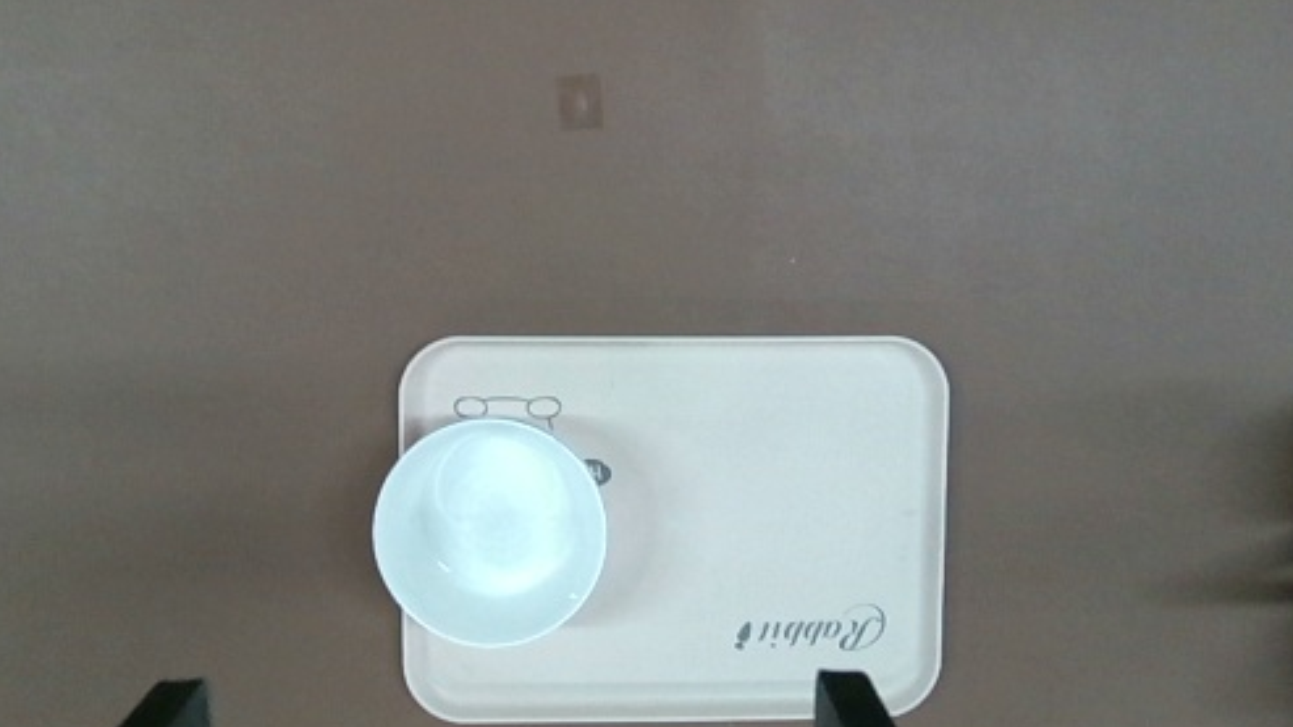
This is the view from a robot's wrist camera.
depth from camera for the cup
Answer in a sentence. Measured from the camera, the cup is 0.558 meters away.
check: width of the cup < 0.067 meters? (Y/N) N
